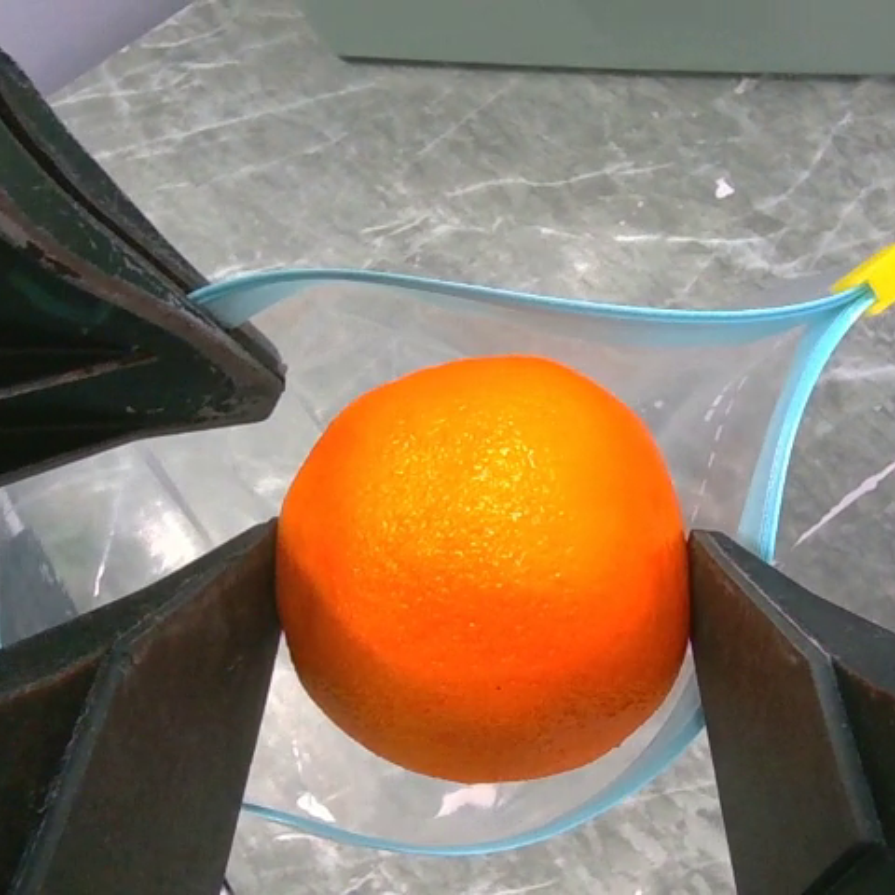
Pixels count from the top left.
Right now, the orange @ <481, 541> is 1.3 in from the gripper tips.
